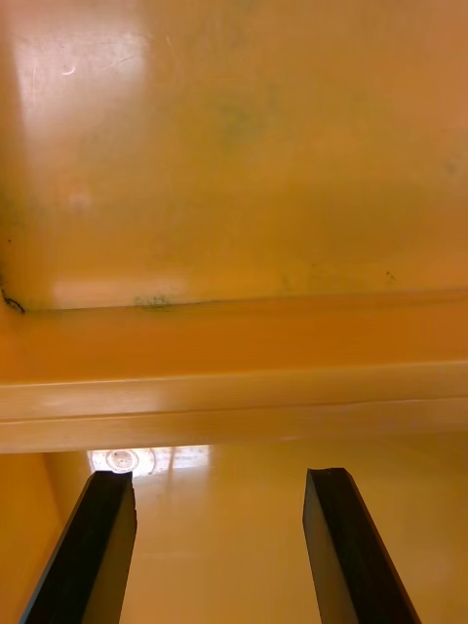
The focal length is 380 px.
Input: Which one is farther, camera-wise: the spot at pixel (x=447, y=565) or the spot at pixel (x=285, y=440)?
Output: The spot at pixel (x=447, y=565).
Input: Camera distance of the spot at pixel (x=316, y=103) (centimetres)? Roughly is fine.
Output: 17 centimetres.
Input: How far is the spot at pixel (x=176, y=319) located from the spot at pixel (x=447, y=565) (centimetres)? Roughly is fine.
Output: 25 centimetres.
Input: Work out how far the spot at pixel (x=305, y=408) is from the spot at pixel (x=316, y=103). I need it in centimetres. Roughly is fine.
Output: 13 centimetres.
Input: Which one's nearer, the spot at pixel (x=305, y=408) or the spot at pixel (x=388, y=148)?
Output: The spot at pixel (x=305, y=408).
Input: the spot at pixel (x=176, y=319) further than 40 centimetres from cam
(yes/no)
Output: No.
